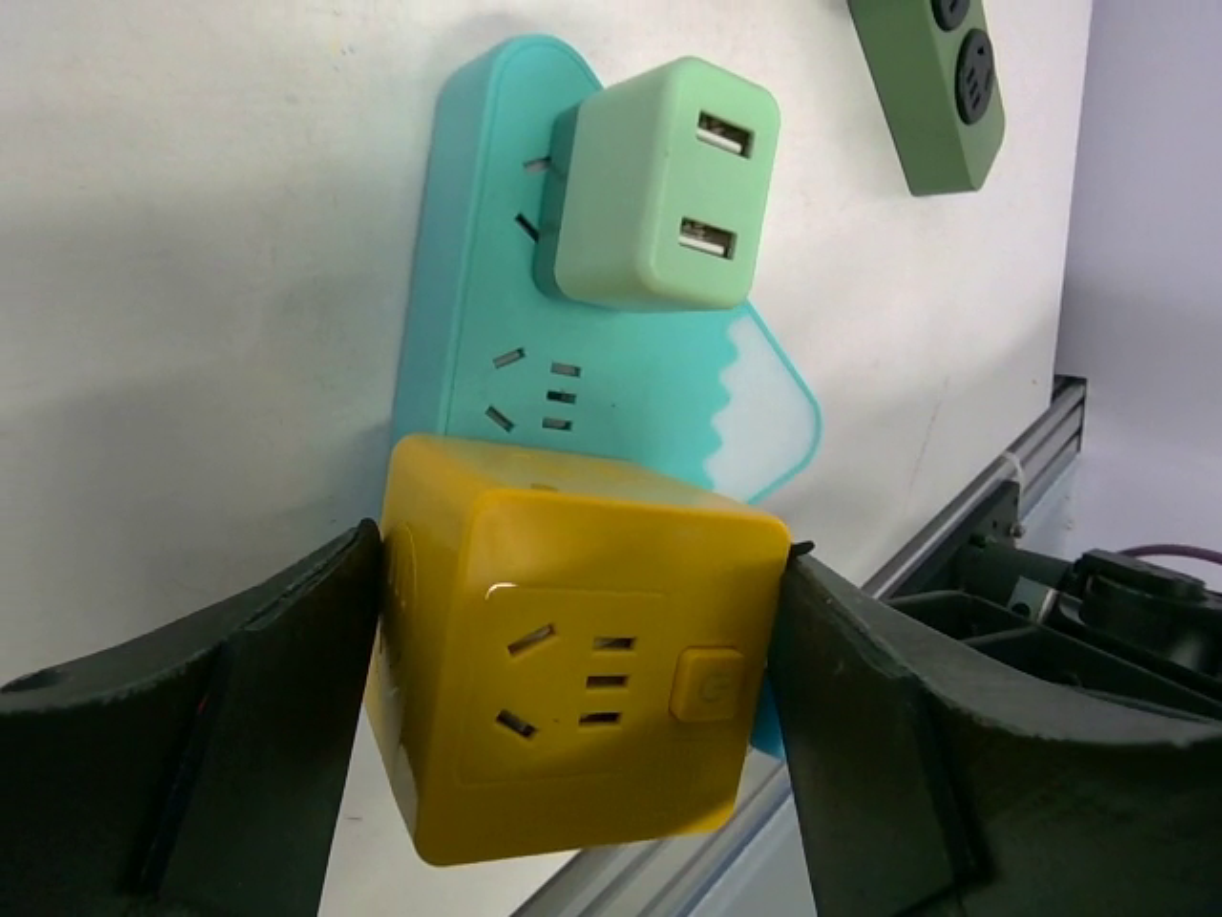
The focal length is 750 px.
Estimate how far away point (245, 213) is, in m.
0.149
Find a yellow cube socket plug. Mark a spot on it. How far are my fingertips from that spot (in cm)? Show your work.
Where the fingertips would meet: at (578, 552), depth ≈ 14.9 cm
Yellow cube socket plug: at (566, 673), depth ≈ 11.6 cm
Ahead = object depth - fingertip depth = 11.6 - 14.9 = -3.3 cm
Right of the fingertips ≈ -0.1 cm
Down from the fingertips ≈ 1.5 cm
Total distance = sqrt(ahead^2 + right^2 + down^2) = sqrt((-3.3)^2 + (-0.1)^2 + 1.5^2) = 3.6 cm
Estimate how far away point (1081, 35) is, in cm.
48.7
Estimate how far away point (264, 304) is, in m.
0.155
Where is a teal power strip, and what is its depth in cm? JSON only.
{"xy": [694, 396], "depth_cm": 20.0}
